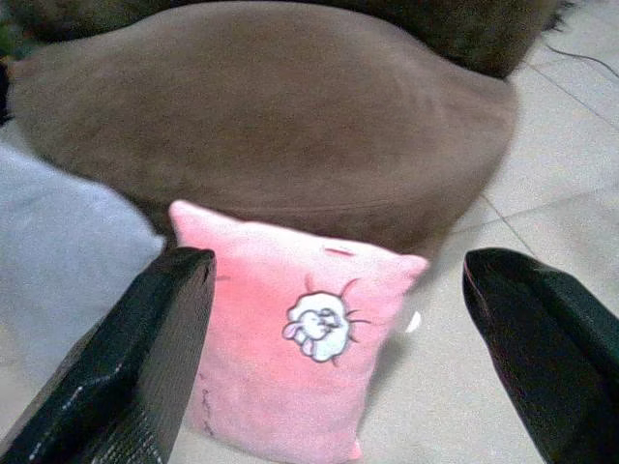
Estimate the distance between the camera and the point at column 53, row 184. Round it. 0.46 m.
What depth does the camera see the point at column 102, row 289 at? Round it. 0.42 m.
What's the distance from my viewpoint to the point at column 110, row 192? Round it. 0.47 m.
